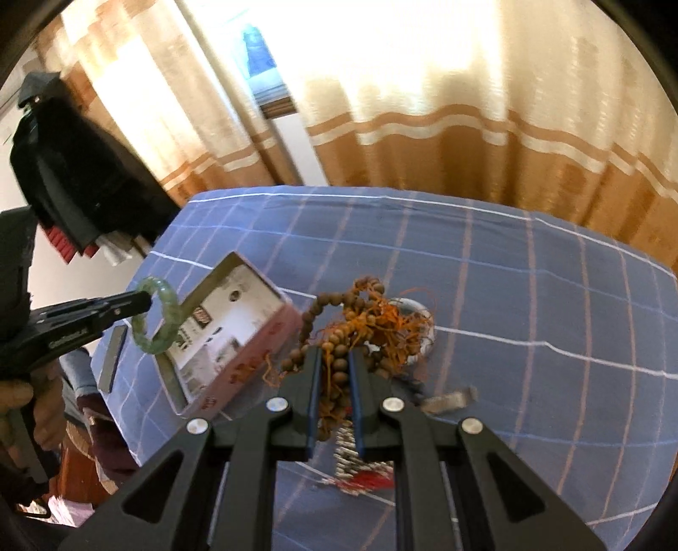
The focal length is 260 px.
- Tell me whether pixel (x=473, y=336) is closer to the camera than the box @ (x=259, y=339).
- yes
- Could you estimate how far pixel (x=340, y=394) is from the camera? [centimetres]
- Its depth is about 11.0 cm.
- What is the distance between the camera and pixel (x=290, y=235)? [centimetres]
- 39.7 cm from the camera.
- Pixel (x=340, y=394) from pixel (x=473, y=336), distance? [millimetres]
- About 187 mm apart.
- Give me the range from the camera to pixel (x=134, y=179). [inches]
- Roughly 32.1 in.
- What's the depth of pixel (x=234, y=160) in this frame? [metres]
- About 0.765 m from the camera.
